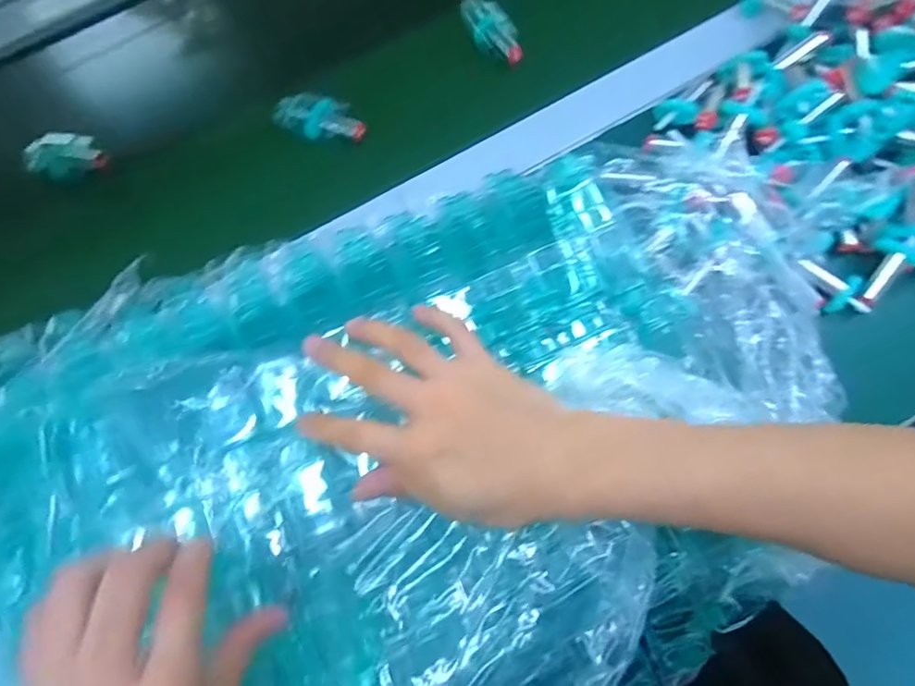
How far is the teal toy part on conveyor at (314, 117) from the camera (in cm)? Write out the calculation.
Edge pixels: (274, 110), (366, 129)
Real size ≈ 7.8 cm
Size in the image = √((366 - 274)² + (129 - 110)²) = 94 px
Focal length ≈ 530 px
Distance = focal length · real size / size in the image = 530 · 7.8 / 94 = 44.0 cm
